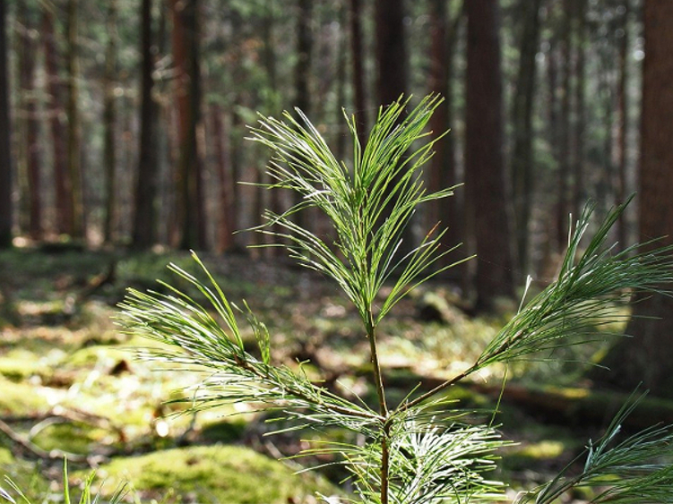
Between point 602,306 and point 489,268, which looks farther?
point 489,268

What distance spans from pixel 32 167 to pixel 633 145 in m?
38.9

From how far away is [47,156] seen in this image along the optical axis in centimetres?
4267

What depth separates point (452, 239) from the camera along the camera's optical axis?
54.1 feet

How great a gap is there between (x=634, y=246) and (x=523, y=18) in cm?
1796

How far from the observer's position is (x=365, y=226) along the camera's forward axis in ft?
4.57

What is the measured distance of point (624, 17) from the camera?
18.4 m

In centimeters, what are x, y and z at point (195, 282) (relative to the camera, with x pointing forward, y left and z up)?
(126, 25, -5)

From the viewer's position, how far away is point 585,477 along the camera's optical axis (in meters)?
1.37

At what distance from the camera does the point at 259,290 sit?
12486mm

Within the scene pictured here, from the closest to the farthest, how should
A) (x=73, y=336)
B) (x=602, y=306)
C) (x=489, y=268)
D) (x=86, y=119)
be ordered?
(x=602, y=306) → (x=73, y=336) → (x=489, y=268) → (x=86, y=119)

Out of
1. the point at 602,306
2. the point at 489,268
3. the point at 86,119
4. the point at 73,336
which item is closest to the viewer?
the point at 602,306

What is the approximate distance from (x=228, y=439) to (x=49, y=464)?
1.06 m

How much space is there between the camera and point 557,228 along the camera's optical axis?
66.5ft

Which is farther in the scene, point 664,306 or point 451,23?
point 451,23

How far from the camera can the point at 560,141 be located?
66.9 ft

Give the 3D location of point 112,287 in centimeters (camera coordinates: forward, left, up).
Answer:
(1047, 326, -52)

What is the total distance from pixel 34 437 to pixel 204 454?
1.15 metres

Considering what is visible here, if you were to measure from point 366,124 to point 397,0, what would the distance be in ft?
38.0

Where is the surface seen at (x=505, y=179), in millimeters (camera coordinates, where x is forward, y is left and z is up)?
(11462, -2804, 1202)

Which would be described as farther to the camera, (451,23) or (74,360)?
(451,23)

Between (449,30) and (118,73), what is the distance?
12021 mm

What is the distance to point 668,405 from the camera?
18.3ft
